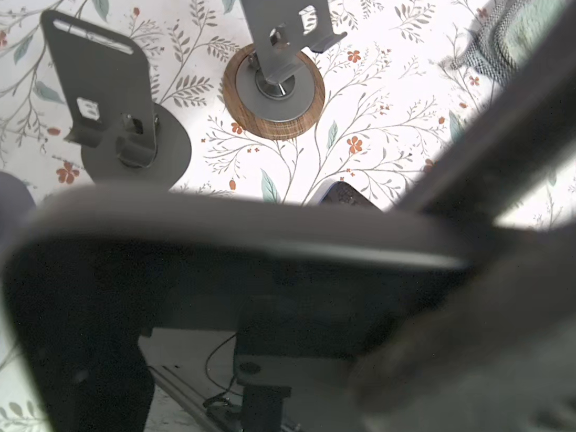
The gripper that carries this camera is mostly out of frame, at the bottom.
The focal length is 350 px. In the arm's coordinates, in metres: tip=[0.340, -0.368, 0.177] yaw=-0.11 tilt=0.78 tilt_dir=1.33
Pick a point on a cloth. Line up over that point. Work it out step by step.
Cloth: pixel (517, 28)
Where the gripper would land: (243, 369)
Gap right in the image ≈ 0.272 m
Gap up in the image ≈ 0.300 m
Image right, in the arm's axes = (cos(yaw), sin(yaw)) = (cos(-0.11), sin(-0.11)) = (0.994, -0.110)
Image up, in the arm's axes = (-sin(yaw), cos(yaw)) = (0.110, 0.994)
Move = gap right × image right + gap up × image up = 0.272 × (0.994, -0.110) + 0.300 × (0.110, 0.994) = (0.303, 0.268) m
New position = tip + move = (0.340, -0.368) + (0.303, 0.268) = (0.643, -0.100) m
Distance to move = √(0.303² + 0.268²) = 0.405 m
Already lined up (within 0.02 m)? 0.405 ≥ 0.02, so no
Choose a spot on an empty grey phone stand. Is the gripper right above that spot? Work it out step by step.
Empty grey phone stand: pixel (116, 98)
Where the gripper would land: (243, 369)
Gap right in the image ≈ -0.082 m
Gap up in the image ≈ 0.146 m
Image right, in the arm's axes = (cos(yaw), sin(yaw)) = (cos(-0.11), sin(-0.11)) = (0.994, -0.110)
Image up, in the arm's axes = (-sin(yaw), cos(yaw)) = (0.110, 0.994)
Move = gap right × image right + gap up × image up = -0.082 × (0.994, -0.110) + 0.146 × (0.110, 0.994) = (-0.065, 0.154) m
New position = tip + move = (0.340, -0.368) + (-0.065, 0.154) = (0.275, -0.214) m
Distance to move = √((-0.065)² + 0.154²) = 0.167 m
Lined up (within 0.02 m)? 0.167 ≥ 0.02, so no
